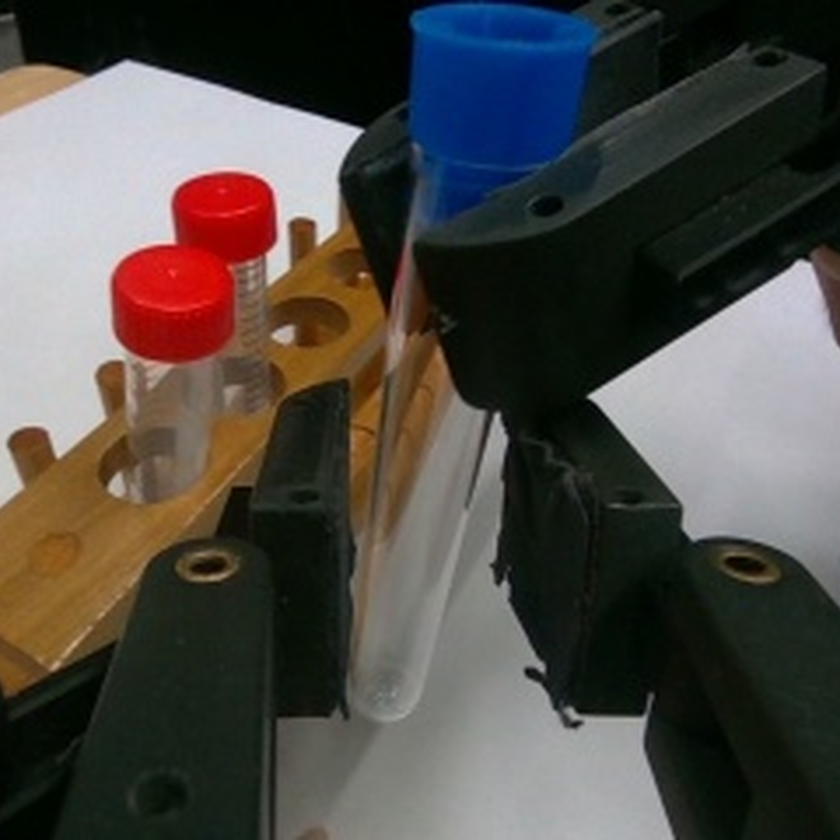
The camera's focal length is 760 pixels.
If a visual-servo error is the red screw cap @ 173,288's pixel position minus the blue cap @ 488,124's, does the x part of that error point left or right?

left

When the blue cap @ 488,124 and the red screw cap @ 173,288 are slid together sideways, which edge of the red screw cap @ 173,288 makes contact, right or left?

right

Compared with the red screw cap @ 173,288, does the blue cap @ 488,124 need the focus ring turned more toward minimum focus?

yes

